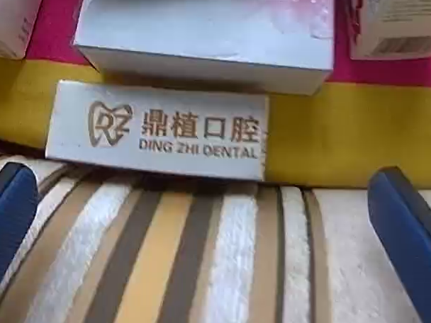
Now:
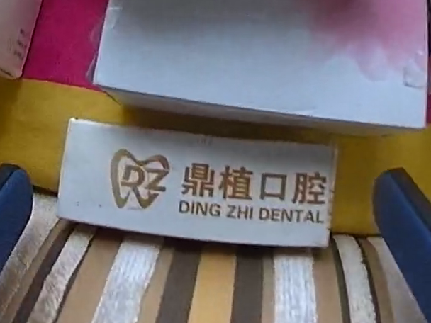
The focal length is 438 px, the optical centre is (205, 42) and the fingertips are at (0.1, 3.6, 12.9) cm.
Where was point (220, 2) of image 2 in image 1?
out of view
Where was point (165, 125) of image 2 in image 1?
[132, 82]
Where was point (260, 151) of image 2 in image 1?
[205, 100]
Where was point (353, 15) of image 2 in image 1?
out of view
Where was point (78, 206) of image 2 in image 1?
[62, 146]
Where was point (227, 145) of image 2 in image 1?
[178, 95]
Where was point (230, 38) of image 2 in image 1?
[175, 9]
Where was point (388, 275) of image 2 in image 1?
[327, 221]
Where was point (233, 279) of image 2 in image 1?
[186, 215]
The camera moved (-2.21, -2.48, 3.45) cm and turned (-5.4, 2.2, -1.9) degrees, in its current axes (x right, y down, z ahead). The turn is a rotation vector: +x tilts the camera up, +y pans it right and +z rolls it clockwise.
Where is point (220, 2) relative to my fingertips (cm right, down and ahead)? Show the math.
Match in image 1: out of view, so can't triangulate
Depth ~ 11.2 cm
Right of the camera = (x - centre x) * depth / focal length = (220 - 205) * 11.2 / 438 = 0.4 cm
Down from the camera = (y - centre y) * depth / focal length = (2 - 42) * 11.2 / 438 = -1.0 cm
From the fingertips = (right, down, depth) - fingertips = (0.4, -1.0, 11.2) - (0.1, 3.6, 12.9) = (0.3, -4.6, -1.7) cm
Between the fingers? no
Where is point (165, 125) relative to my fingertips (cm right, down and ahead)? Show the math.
Match in image 1: (132, 82)
Lens distortion: small
Without the rotation = (132, 82) rotated by (5.4, -2.2, 1.9) degrees = (114, 38)
Shift in y = 38 - 125 = -87 px
Pixels from centre = 38 - 42 = -4 px
Depth = (focal length * move down - pixels from centre * move ahead) / shift = (438 * (-2.48) - (-4) * 3.45) / (-87) = (-1086.24 - (-13.8)) / (-87) = -1072.44 / (-87) = 12.3 cm
Right of the camera = (x - centre x) * depth / focal length = (165 - 205) * 12.3 / 438 = -1.1 cm
Down from the camera = (y - centre y) * depth / focal length = (125 - 42) * 12.3 / 438 = 2.3 cm
From the fingertips = (right, down, depth) - fingertips = (-1.1, 2.3, 12.3) - (0.1, 3.6, 12.9) = (-1.2, -1.3, -0.6) cm
Between the fingers? maybe
